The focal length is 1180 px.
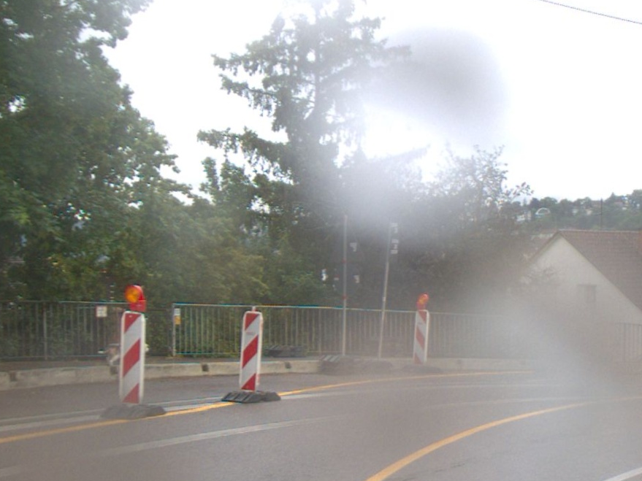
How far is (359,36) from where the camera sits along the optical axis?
121 feet

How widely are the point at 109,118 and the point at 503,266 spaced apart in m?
14.4

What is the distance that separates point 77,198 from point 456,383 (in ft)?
23.4

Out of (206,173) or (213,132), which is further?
(213,132)

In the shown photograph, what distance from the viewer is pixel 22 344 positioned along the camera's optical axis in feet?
64.8

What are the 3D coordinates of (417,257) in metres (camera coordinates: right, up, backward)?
(2.25, -0.37, -27.46)

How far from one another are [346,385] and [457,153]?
10.9 meters

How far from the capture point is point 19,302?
64.2 feet

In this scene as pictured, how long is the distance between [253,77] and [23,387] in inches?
838

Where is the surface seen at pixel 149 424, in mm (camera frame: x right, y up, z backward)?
(-1934, -1971, -13185)

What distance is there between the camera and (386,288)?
88.9 feet

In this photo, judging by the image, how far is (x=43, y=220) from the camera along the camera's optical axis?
671 inches

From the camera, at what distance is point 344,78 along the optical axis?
3565 cm

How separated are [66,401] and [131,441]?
12.4 feet

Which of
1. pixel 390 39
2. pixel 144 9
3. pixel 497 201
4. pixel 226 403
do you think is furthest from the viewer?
pixel 390 39

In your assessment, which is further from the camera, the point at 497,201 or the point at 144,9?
the point at 497,201

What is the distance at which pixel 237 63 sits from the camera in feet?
119

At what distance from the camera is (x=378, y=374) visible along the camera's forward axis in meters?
21.6

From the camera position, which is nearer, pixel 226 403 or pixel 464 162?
pixel 226 403

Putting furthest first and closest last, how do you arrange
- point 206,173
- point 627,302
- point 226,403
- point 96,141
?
point 627,302 → point 206,173 → point 96,141 → point 226,403

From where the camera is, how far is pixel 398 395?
17.8m

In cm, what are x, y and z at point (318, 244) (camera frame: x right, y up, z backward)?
(-6, -11, -2920)

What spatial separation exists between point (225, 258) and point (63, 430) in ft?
42.2
